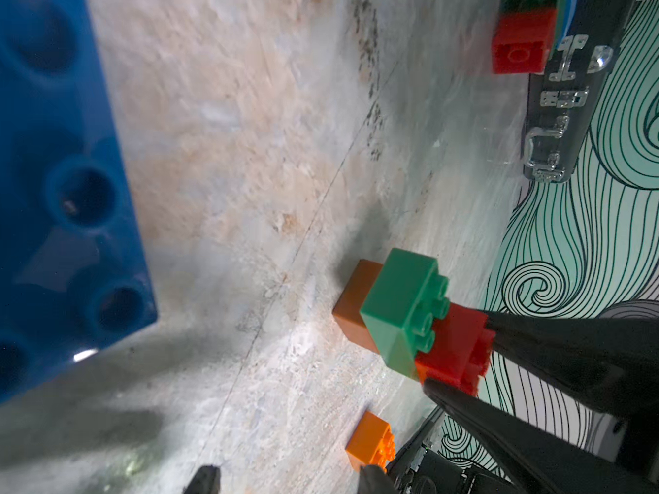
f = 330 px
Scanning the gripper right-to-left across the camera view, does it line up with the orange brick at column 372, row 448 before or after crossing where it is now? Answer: before
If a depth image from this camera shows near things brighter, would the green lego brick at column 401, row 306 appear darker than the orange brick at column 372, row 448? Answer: no
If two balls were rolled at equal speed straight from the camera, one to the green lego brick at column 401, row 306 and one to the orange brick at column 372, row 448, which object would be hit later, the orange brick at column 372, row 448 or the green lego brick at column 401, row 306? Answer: the orange brick
